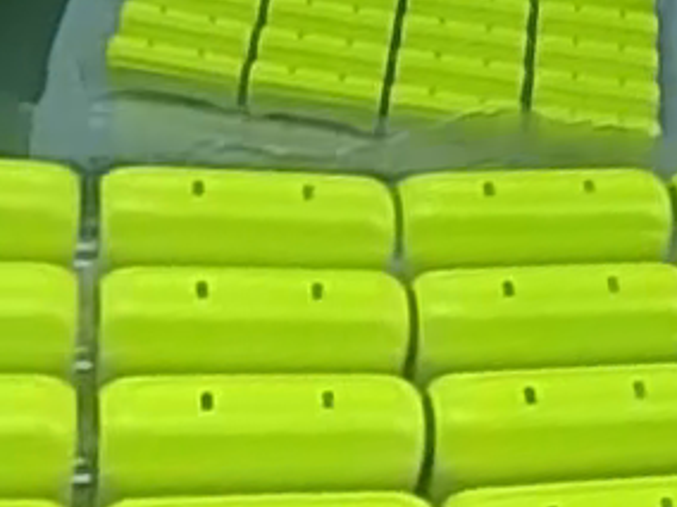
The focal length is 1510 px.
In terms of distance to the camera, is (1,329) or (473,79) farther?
(473,79)

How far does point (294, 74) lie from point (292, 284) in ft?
1.683

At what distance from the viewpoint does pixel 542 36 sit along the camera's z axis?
3.035 ft

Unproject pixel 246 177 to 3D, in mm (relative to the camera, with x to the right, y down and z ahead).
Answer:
(-24, -20, 403)

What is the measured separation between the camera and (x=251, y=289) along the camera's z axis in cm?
38.3

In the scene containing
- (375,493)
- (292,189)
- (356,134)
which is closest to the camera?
(375,493)

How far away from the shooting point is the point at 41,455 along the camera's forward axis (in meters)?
0.352

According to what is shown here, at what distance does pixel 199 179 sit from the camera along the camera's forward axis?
0.400m

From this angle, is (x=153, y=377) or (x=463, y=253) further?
(x=463, y=253)

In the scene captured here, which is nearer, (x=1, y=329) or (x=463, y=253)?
(x=1, y=329)

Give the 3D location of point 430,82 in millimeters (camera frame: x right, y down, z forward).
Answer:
(54, -101, 888)

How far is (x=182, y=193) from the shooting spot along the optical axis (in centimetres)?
39.9

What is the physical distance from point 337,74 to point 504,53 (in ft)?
0.338

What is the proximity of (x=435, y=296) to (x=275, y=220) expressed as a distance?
0.155 ft

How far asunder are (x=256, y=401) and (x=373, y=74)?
54.8 cm

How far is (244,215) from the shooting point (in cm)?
40.1

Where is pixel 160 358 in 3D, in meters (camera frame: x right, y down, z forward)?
(-0.042, 0.025, 0.372)

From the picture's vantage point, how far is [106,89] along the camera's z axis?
0.886m

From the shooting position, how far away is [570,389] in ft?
1.235

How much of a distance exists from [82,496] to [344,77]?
1.838 feet

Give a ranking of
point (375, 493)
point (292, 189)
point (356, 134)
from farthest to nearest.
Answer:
point (356, 134) → point (292, 189) → point (375, 493)

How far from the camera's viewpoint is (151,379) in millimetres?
364

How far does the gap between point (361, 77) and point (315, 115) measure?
0.120 feet
